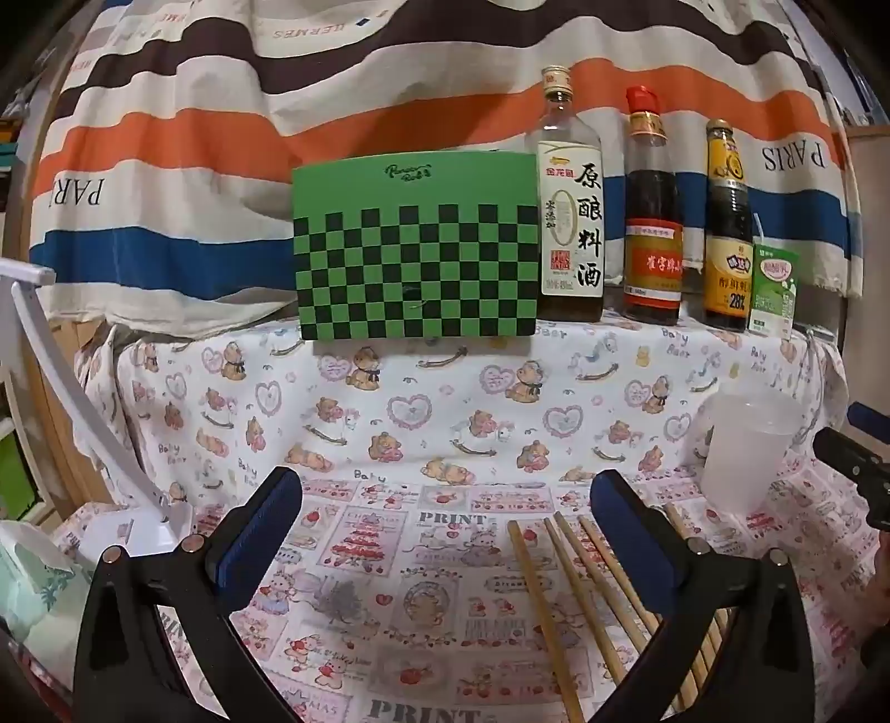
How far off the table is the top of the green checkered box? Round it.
approx. 27 cm
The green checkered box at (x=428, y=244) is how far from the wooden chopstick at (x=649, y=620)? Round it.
approx. 29 cm
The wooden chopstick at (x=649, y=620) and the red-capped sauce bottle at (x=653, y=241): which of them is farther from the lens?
the red-capped sauce bottle
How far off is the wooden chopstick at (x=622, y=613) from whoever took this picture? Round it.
approx. 15 cm
